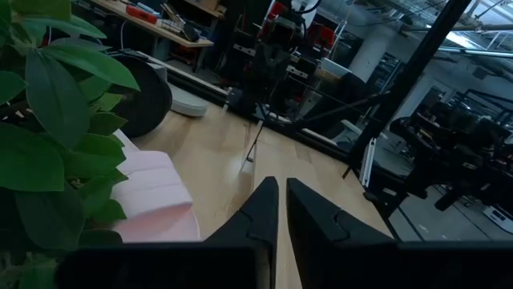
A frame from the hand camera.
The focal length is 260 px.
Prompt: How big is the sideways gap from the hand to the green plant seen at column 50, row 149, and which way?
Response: Looks like 11.0 centimetres to the left.

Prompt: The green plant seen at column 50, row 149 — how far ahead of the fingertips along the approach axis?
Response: Still 1.9 centimetres.

